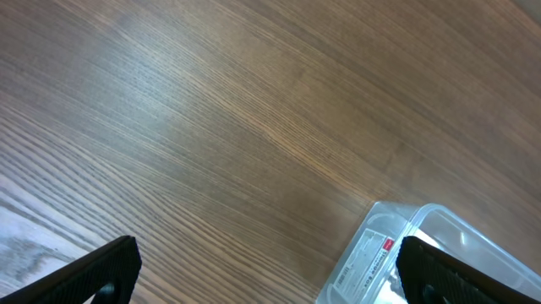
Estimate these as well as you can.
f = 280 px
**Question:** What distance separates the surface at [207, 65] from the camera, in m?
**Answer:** The depth is 0.324 meters.

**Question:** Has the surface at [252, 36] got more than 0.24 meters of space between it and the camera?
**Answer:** Yes.

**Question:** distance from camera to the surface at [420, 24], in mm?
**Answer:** It's roughly 379 millimeters from the lens.

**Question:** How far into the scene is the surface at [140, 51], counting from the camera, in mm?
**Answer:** 310 millimeters from the camera.

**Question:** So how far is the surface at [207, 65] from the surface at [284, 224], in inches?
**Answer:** 8.4 inches or so.

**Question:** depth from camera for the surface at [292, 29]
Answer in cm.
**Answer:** I'd say 34.5 centimeters.

